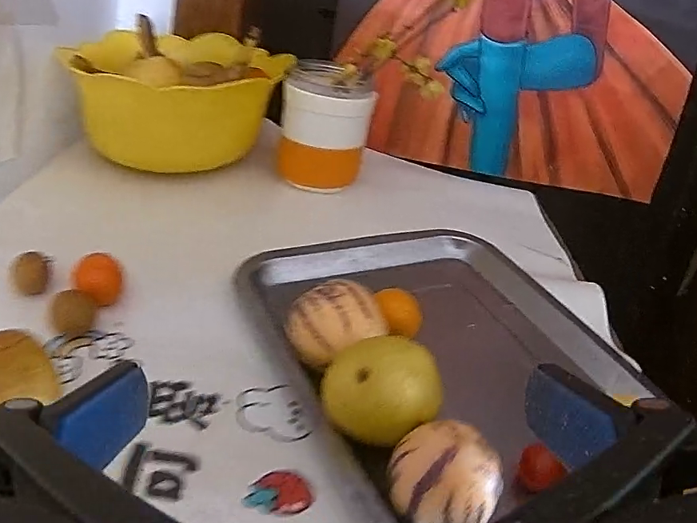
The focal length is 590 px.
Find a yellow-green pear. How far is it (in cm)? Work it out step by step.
Location: (379, 390)
Endpoints: (330, 422), (432, 355)
Span in the image = sqrt((432 - 330)**2 + (422 - 355)**2) = 122 px
Actual span ~ 5.6 cm
Depth = focal length * actual span / span in the image = 590 * 5.6 / 122 = 27.1 cm
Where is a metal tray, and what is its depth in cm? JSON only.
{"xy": [500, 301], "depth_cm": 40.5}
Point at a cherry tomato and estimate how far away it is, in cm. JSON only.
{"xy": [539, 469], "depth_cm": 25.4}
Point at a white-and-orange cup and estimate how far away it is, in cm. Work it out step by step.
Location: (327, 139)
Endpoints: (318, 190), (332, 62)
Span in the image = sqrt((332 - 318)**2 + (190 - 62)**2) = 129 px
Actual span ~ 11.5 cm
Depth = focal length * actual span / span in the image = 590 * 11.5 / 129 = 52.6 cm
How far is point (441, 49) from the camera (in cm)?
83.3
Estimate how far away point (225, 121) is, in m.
0.482
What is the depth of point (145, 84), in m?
0.434
